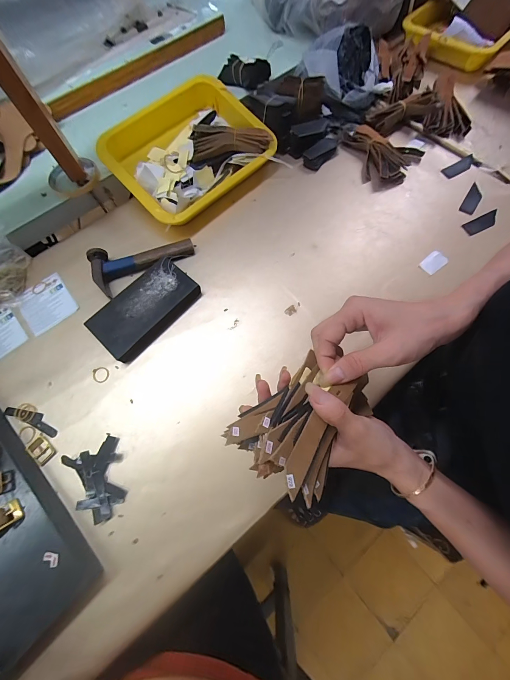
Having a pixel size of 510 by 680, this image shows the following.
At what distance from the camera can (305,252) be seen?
450mm

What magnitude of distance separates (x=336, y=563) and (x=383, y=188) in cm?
101.8

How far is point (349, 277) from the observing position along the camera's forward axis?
42.8 cm

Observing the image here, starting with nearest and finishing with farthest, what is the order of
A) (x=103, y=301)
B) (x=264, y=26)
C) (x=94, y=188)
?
1. (x=103, y=301)
2. (x=94, y=188)
3. (x=264, y=26)

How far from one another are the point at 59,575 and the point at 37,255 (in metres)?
0.45

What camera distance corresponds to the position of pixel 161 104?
1.588 feet

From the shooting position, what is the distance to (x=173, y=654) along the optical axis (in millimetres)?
346

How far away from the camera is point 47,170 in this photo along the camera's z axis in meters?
0.49

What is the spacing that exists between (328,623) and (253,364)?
94.8 centimetres

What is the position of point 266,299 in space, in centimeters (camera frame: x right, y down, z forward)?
(1.7, -6.1, 42.5)

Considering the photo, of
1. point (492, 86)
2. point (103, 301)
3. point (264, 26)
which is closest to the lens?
point (103, 301)

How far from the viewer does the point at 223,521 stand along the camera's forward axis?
32.7 centimetres

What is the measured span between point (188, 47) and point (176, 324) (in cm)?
62.3

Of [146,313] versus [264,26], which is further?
[264,26]

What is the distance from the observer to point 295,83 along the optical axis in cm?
51.1

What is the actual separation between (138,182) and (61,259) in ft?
0.57

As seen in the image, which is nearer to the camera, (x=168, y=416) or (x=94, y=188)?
(x=168, y=416)

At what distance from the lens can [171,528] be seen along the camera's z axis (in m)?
0.33

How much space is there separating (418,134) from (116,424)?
2.275 ft

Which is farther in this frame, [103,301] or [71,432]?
[103,301]

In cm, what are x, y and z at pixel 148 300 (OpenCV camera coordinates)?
(-15.3, -5.7, 40.8)

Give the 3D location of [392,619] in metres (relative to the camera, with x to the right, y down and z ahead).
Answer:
(0.400, 0.812, 0.825)

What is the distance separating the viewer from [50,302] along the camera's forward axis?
436mm
